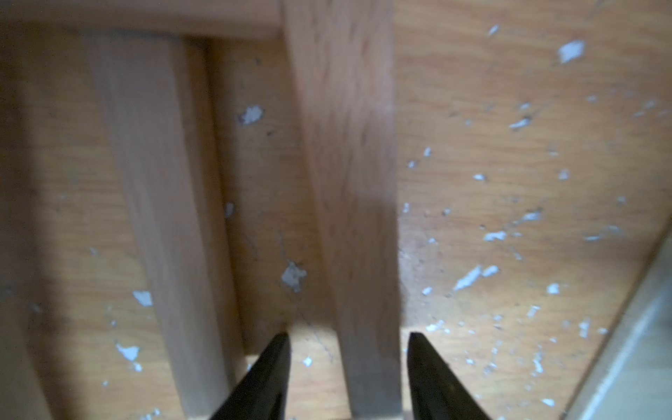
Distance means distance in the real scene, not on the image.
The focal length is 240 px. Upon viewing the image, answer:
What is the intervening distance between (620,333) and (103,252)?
23.7cm

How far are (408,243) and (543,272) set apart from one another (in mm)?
68

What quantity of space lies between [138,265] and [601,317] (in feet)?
0.687

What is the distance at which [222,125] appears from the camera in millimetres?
67

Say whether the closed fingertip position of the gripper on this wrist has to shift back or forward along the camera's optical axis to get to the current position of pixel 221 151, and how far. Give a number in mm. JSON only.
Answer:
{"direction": "back", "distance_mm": 26}

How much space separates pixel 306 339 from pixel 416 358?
0.141 feet

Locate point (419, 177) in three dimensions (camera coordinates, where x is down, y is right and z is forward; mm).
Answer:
(-11, 26, 83)

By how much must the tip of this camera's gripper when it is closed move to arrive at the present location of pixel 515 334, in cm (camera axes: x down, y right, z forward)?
(0.6, 8.4, 2.1)

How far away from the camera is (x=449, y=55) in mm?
71

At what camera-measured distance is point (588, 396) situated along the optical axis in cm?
14.0

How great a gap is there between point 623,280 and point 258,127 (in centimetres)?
17.7

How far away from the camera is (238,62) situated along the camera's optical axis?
62 millimetres

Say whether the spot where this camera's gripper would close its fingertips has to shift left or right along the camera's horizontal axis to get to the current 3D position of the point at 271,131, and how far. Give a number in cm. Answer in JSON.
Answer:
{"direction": "left", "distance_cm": 2.2}

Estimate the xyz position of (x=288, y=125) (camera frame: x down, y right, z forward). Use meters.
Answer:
(-0.024, -0.016, 0.070)

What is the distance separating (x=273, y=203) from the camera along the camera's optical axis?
7.6 centimetres

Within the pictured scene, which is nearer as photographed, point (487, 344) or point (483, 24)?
point (483, 24)

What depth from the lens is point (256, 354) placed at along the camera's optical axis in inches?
3.72

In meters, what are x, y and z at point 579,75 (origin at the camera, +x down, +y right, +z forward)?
(-0.043, 0.079, 0.079)

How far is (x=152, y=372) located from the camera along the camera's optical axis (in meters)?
0.093

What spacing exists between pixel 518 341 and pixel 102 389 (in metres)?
0.184

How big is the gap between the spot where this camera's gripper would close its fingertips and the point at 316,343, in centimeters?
1.2

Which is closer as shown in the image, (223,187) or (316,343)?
(223,187)

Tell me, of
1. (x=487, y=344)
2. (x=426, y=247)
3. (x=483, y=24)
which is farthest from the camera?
(x=487, y=344)

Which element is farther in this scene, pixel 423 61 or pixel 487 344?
pixel 487 344

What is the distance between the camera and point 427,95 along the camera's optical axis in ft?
0.243

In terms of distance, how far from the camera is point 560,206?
0.096 m

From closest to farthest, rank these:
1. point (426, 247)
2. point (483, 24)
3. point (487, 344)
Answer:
1. point (483, 24)
2. point (426, 247)
3. point (487, 344)
